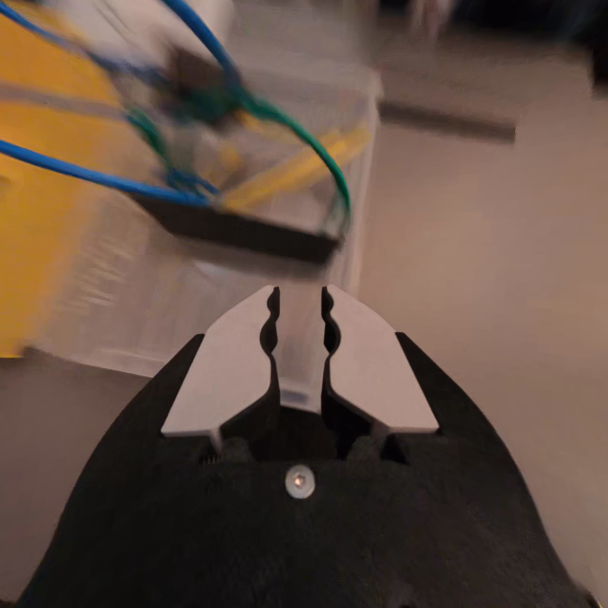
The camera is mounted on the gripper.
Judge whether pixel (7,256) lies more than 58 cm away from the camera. No.
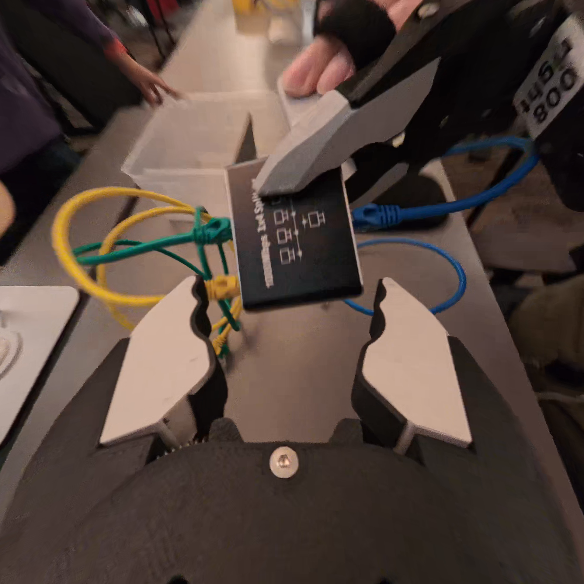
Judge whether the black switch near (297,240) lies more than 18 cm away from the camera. No.
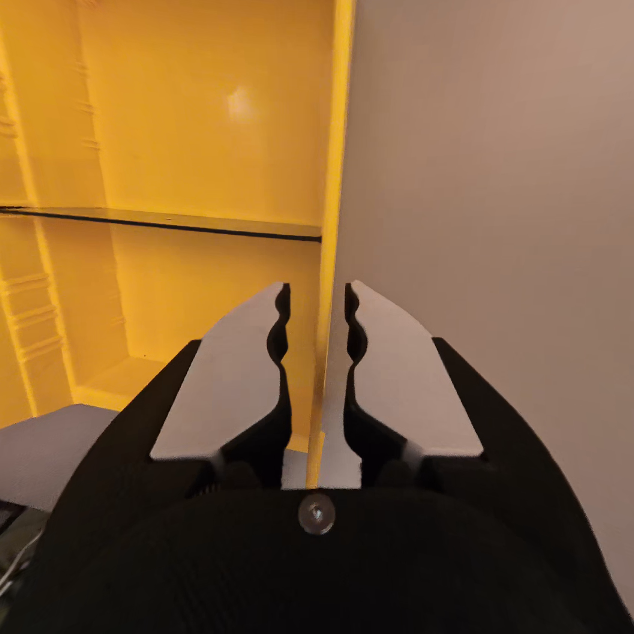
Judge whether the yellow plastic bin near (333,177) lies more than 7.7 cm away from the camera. Yes.
